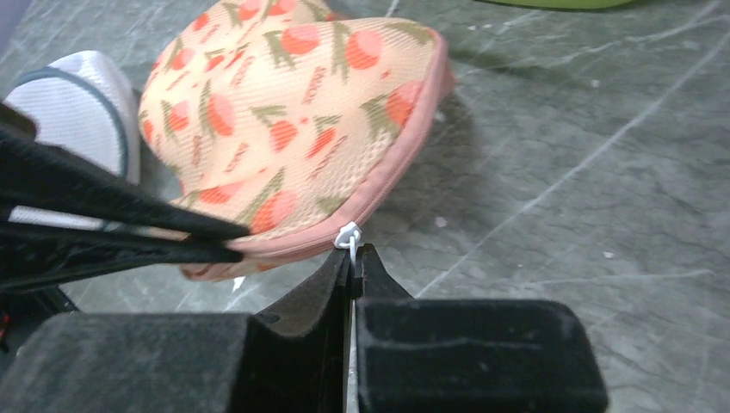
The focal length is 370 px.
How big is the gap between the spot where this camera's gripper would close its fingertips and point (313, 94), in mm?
78

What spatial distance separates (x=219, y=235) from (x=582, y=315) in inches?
7.74

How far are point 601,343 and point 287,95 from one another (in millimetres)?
212

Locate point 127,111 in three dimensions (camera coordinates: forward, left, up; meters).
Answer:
(0.327, 0.215, 0.082)

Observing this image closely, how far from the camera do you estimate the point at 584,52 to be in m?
0.241

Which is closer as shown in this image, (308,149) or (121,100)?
(308,149)

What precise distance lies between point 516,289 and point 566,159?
86mm

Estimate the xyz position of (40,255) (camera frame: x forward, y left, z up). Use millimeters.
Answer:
(91, 81, -13)

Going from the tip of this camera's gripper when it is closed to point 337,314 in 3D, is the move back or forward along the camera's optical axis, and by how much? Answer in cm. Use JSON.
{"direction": "back", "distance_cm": 6.7}

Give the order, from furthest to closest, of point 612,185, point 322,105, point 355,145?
point 612,185 → point 322,105 → point 355,145

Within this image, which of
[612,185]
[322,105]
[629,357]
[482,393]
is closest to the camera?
[482,393]

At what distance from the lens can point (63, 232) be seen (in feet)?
0.314

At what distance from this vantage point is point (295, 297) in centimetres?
8.8

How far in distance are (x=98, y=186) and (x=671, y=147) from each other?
27.2 centimetres

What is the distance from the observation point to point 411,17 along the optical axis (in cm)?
28.9

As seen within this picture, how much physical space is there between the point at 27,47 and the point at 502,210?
0.604 metres

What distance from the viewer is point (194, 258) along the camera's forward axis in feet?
0.401

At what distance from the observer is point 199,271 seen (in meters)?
0.161

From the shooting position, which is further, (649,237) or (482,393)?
(649,237)

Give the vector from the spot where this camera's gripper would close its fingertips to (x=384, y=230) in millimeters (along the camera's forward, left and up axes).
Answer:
(110, -14, 1)

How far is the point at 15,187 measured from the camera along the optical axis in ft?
0.283

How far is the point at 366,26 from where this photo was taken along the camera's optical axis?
0.186 metres

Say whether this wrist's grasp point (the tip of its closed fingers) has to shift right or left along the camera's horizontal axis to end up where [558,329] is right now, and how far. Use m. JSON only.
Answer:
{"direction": "right", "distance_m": 0.022}

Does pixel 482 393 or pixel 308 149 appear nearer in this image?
pixel 482 393

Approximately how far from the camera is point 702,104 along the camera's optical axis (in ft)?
0.698

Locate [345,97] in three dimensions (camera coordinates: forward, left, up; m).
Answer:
(0.164, 0.011, 0.047)

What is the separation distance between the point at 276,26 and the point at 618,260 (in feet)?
0.770
